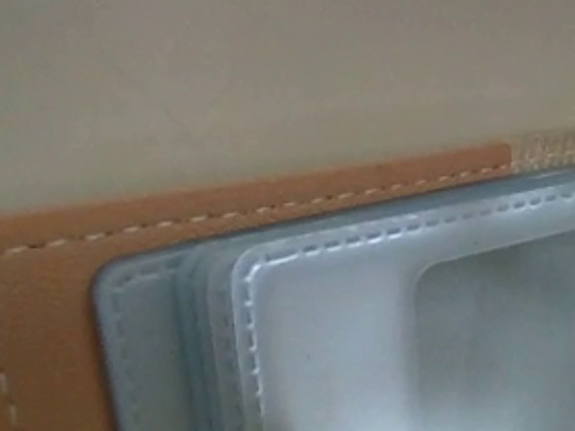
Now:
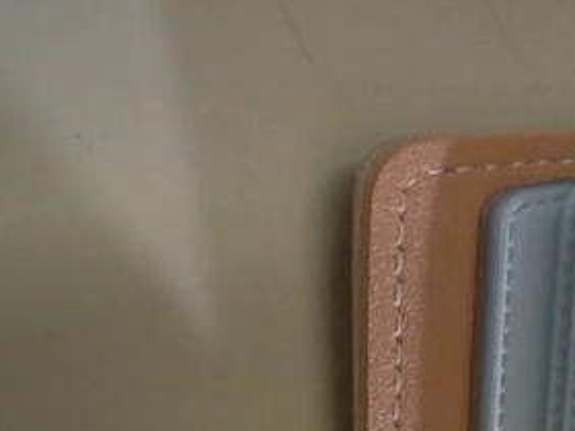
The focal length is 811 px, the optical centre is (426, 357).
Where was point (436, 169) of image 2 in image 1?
[19, 246]
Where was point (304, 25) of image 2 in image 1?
out of view
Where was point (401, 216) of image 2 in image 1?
out of view
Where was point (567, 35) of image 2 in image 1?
[196, 75]
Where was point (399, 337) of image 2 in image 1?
[16, 427]
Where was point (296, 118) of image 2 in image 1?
out of view
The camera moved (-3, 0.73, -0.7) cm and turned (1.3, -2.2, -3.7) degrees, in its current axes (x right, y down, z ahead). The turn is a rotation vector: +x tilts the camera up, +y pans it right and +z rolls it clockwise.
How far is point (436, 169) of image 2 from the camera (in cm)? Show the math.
Same point in image 1: (19, 246)
Lens distortion: small
With the camera's turn undone = (19, 246) rotated by (-1.3, 2.2, 3.7) degrees = (66, 242)
Disparity in x = 66 − 436 = -370 px
Pixels from centre = 66 − 426 = -360 px
Depth = (focal length × move right − pixels from centre × move ahead) / disparity = (811 × (-3) − (-360) × (-0.7)) / (-370) = (-2433 − 252) / (-370) = -2685 / (-370) = 7.3 cm
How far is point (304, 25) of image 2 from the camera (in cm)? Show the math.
Same point in image 1: out of view, so can't triangulate
Depth by eye ≈ 6.7 cm
